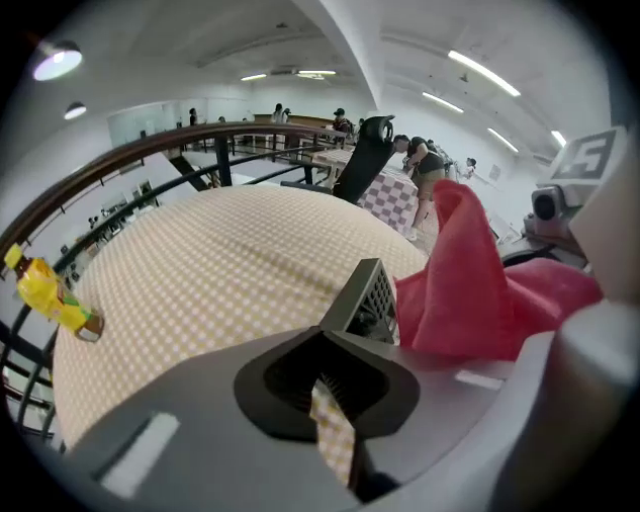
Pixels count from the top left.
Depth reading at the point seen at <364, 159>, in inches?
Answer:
34.3
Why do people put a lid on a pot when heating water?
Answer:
A lid keeps heat and steam in, so the water boils sooner.
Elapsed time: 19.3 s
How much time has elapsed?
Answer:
The elapsed time is 19.3 seconds.
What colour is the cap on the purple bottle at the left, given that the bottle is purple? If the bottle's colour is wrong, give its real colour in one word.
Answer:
Yellow
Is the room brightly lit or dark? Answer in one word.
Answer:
Bright
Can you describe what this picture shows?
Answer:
A wide-angle view from a gripper shows a table with a checked cloth, a bottle near its edge and a piece of red fabric, with railings and several people in a large white room behind.
